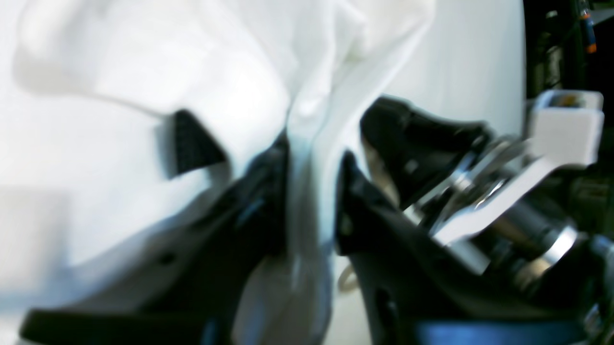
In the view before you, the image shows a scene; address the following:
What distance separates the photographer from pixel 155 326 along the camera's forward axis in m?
0.04

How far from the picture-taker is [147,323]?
0.04m
